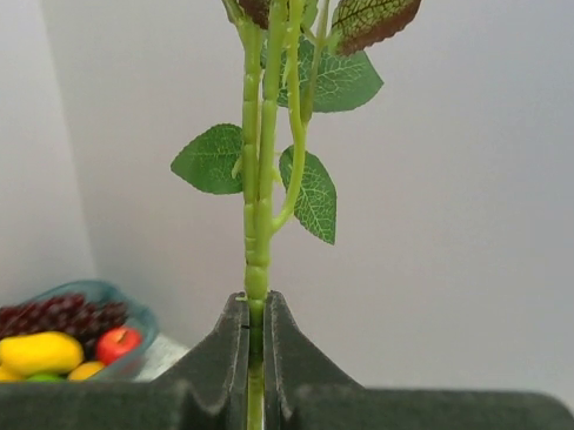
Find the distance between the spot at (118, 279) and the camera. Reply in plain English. 902 mm or so.
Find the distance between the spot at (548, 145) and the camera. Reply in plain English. 437 mm or so.
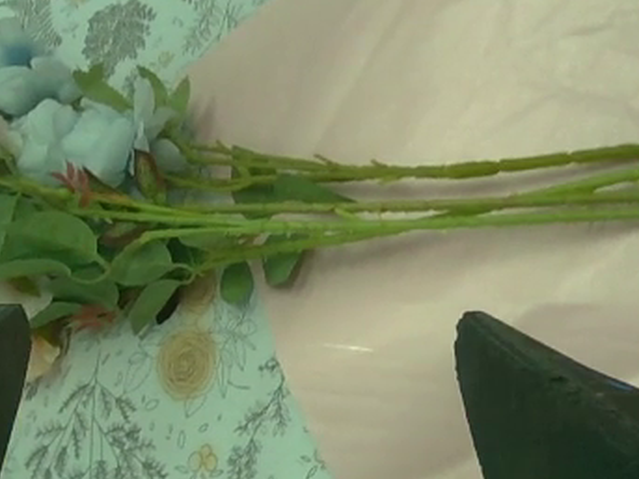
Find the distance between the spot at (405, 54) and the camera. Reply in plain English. 368 mm or so.
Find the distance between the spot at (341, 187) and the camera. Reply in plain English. 361 mm or so.
